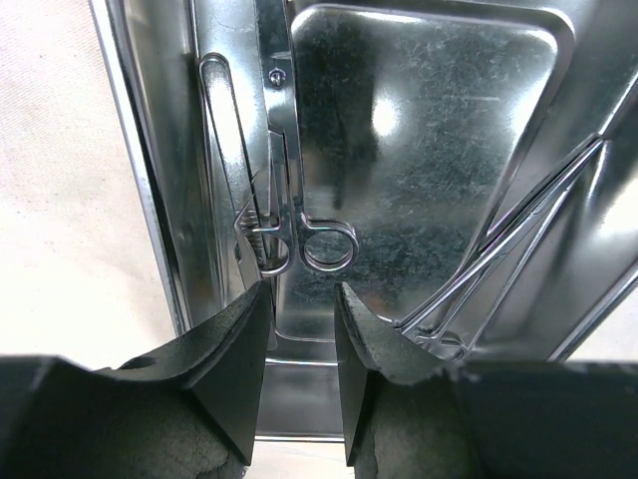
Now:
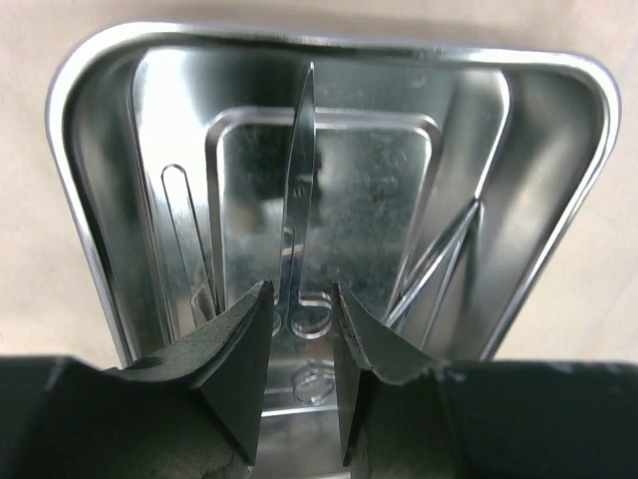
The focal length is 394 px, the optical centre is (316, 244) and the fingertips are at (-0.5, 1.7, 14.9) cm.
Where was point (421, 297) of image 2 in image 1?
[503, 255]
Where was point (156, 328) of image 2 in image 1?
[204, 256]
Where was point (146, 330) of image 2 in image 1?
[193, 257]
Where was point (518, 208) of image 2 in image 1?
out of view
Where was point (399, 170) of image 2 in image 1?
[508, 85]
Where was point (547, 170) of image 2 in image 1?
out of view
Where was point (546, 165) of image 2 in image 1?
out of view
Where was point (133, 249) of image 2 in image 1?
[183, 170]
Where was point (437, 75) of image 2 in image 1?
out of view
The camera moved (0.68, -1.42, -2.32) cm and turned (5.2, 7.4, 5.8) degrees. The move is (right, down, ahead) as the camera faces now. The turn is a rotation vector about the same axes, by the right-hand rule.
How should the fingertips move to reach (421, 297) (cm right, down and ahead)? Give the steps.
Same point in image 1: (503, 255)
Lens distortion: small
Corrected for the turn = (503, 255) rotated by (-5.2, -7.4, -5.8) degrees = (447, 274)
Parallax in x = 447 - 421 = 26 px
Pixels from centre = 447 - 316 = 131 px
Depth = (focal length * move right - pixels from centre * move ahead) / parallax = (394 * 0.68 - 131 * (-2.32)) / 26 = (267.92 - (-303.92)) / 26 = 571.84 / 26 = 22.0 cm
Right of the camera = (x - centre x) * depth / focal length = (421 - 316) * 22.0 / 394 = 5.9 cm
Down from the camera = (y - centre y) * depth / focal length = (297 - 244) * 22.0 / 394 = 3.0 cm
From the fingertips = (right, down, depth) - fingertips = (5.9, 3.0, 22.0) - (-0.5, 1.7, 14.9) = (6.4, 1.3, 7.1) cm
Is that point where the fingertips would close? no
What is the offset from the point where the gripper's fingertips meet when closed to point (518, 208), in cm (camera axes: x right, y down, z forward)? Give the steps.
Same point in image 1: out of view, so can't triangulate
Depth by eye ≈ 15.9 cm
Right of the camera = (x - centre x) * depth / focal length = (518 - 316) * 15.9 / 394 = 8.2 cm
Down from the camera = (y - centre y) * depth / focal length = (208 - 244) * 15.9 / 394 = -1.5 cm
From the fingertips = (right, down, depth) - fingertips = (8.2, -1.5, 15.9) - (-0.5, 1.7, 14.9) = (8.7, -3.2, 1.0) cm
Is that point where the fingertips would close? no
